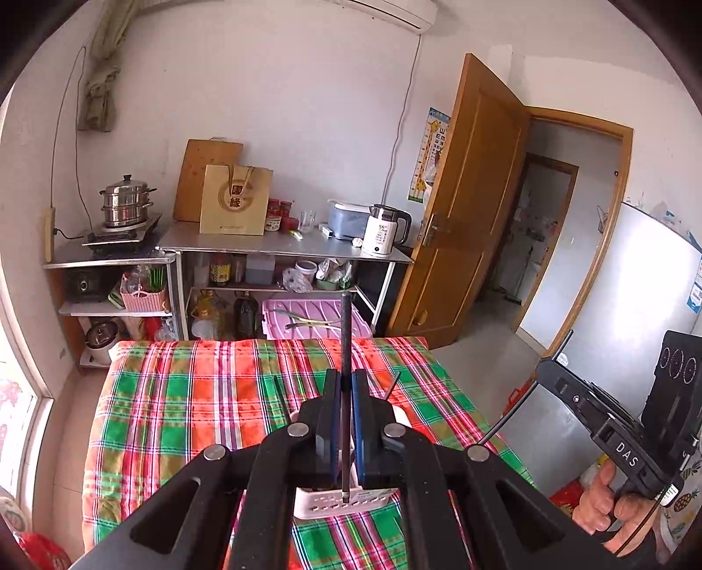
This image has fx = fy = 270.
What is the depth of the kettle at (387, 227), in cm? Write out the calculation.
True span: about 24.0 cm
Opposite edges: (382, 256), (392, 207)
Span in pixels = sqrt((392 - 382)^2 + (256 - 207)^2) = 50 px
Distance from the camera = focal length * true span / span in pixels = 270 * 24.0 / 50 = 129.6 cm
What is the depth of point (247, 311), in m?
1.517
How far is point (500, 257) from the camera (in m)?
3.159
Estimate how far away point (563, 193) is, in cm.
218.6
